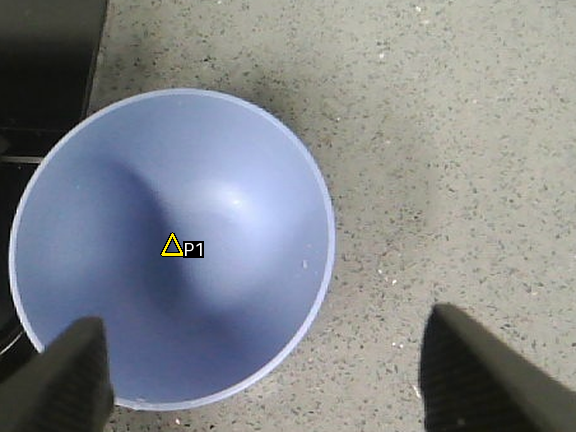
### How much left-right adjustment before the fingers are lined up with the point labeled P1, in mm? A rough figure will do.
The left-right offset of the point labeled P1 with respect to the end effector is 50 mm to the left.

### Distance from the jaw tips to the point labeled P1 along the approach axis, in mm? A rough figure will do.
Along the gripper's pointing direction, the point labeled P1 lies ahead of the fingertips by 214 mm.

